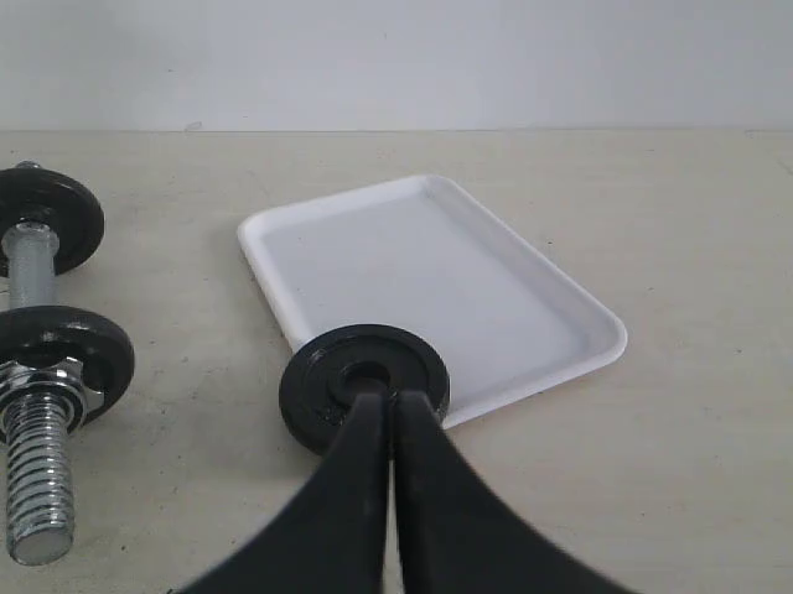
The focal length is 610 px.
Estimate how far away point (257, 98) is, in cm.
65.7
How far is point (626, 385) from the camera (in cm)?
36.6
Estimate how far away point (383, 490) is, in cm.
8.6
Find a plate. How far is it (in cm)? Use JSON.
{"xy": [325, 385], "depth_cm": 33.4}
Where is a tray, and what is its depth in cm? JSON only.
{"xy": [421, 265], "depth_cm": 46.6}
